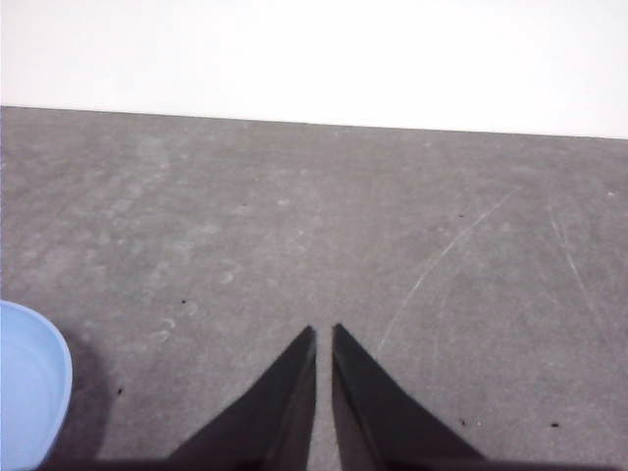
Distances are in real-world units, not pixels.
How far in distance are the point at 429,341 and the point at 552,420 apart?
0.08 metres

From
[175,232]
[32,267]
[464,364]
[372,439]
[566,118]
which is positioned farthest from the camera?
[566,118]

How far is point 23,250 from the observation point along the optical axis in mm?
370

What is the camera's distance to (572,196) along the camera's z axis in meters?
0.51

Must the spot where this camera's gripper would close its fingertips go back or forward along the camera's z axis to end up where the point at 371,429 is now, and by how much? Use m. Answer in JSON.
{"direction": "back", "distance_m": 0.050}

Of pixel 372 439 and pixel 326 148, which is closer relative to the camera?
pixel 372 439

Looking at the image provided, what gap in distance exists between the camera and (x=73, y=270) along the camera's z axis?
351mm

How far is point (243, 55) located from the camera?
642 millimetres

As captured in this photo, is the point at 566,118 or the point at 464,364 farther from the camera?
the point at 566,118

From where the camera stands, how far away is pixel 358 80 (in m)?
0.65

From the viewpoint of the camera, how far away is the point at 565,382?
0.916ft

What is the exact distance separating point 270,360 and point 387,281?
12.2cm

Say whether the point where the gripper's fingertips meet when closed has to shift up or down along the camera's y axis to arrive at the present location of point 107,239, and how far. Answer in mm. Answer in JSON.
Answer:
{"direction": "up", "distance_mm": 25}

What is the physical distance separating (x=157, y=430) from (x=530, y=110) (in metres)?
0.65

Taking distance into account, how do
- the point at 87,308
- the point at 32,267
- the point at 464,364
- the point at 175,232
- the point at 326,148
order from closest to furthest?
the point at 464,364, the point at 87,308, the point at 32,267, the point at 175,232, the point at 326,148

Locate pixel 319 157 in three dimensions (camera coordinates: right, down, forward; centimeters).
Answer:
(-0.3, -10.1, 58.1)

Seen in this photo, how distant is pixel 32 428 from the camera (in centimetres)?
23.3

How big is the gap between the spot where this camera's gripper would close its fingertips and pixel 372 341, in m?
0.18

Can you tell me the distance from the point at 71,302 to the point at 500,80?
23.95 inches

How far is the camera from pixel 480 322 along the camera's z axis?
323 mm

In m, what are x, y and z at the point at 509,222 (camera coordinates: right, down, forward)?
(0.192, -0.012, 0.454)

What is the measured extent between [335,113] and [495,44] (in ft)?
0.79

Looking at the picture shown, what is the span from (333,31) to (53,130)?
41.0cm

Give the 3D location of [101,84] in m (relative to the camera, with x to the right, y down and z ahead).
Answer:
(-0.333, -0.226, 0.672)

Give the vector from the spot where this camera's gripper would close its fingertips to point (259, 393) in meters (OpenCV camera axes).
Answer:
(-0.013, 0.001, -0.038)

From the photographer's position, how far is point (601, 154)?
64.0 cm

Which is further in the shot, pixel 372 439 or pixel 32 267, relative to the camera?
pixel 32 267
